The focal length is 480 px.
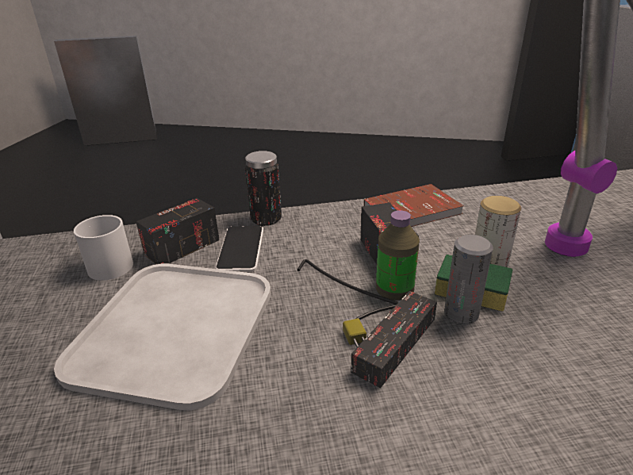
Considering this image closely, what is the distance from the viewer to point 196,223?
0.903 m

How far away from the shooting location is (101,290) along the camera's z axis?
0.827 meters

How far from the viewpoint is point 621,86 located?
2103 mm

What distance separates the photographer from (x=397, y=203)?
103.7cm

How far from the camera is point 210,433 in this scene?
1.901ft

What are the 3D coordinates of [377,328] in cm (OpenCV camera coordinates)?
(8.7, 12.9, 67.7)

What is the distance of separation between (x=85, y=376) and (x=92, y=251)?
0.243 m

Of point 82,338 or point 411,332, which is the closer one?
point 411,332

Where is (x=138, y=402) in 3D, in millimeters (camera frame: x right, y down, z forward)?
(-231, 214, 621)

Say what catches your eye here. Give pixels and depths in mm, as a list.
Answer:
- charger (354,331): 696 mm
- can (467,278): 686 mm
- jar (263,188): 955 mm
- phone (240,249): 915 mm

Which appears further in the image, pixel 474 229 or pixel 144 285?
pixel 474 229

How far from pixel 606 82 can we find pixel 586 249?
0.309m

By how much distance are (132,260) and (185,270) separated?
11.2 centimetres

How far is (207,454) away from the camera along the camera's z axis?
55.5cm

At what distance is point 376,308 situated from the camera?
2.526ft

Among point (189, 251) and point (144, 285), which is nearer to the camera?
point (144, 285)

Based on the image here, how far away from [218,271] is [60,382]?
0.975 ft

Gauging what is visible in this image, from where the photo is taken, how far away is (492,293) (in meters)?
0.748
